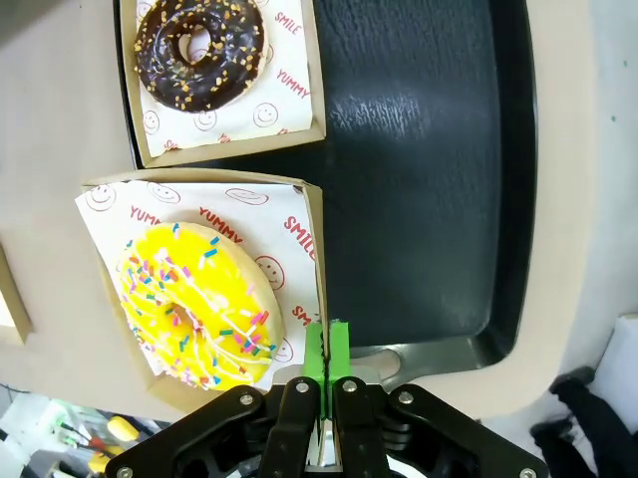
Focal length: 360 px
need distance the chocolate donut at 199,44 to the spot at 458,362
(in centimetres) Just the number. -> 32.6
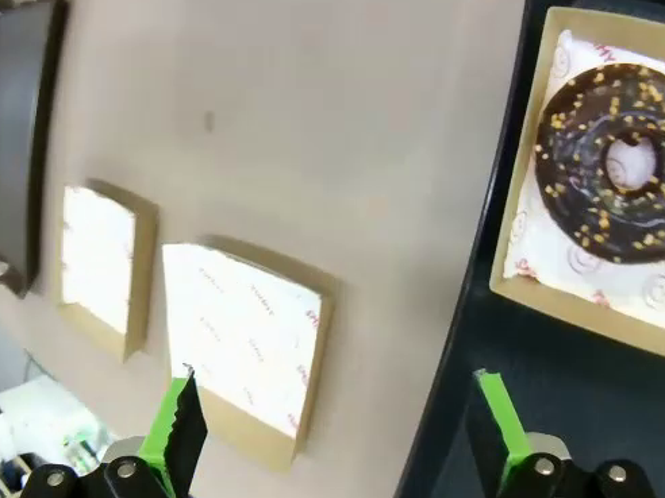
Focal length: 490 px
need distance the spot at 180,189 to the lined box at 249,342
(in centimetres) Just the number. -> 13.5
